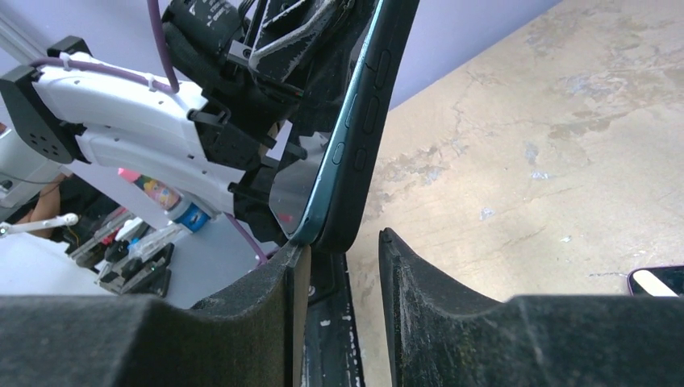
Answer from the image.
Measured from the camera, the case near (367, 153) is 12.1 centimetres away.
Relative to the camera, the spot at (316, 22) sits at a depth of 14.5 centimetres.
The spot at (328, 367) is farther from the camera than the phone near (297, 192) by 22.4 centimetres.
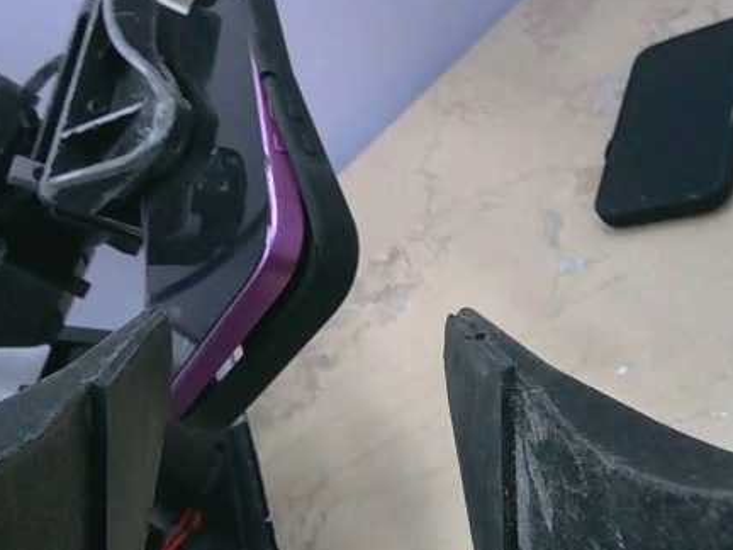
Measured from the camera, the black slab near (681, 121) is 43.7 centimetres away.
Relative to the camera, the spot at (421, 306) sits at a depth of 51.4 centimetres.
